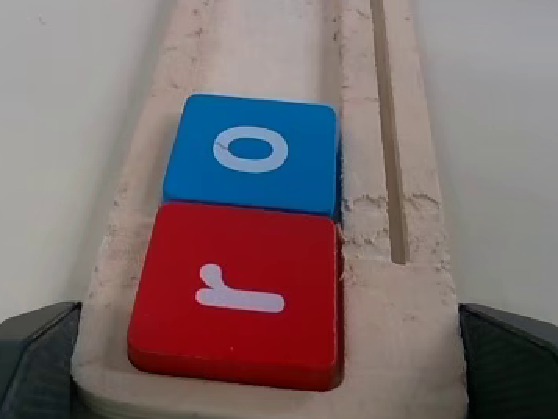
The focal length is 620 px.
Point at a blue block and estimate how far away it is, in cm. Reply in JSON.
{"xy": [246, 152], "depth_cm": 11.6}
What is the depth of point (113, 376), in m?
0.093
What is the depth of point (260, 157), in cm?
11.5
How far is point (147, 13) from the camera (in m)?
0.179
